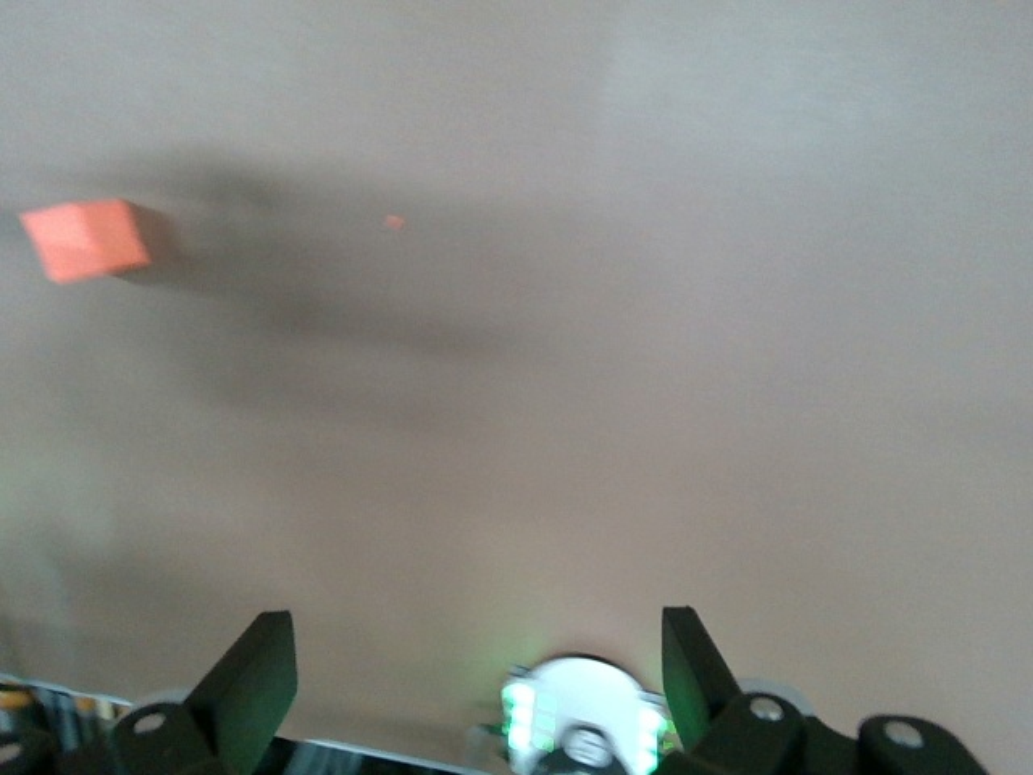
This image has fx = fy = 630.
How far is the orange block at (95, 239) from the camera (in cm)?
58.7
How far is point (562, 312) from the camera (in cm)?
60.5
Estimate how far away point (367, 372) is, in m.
0.66
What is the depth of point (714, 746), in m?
0.09
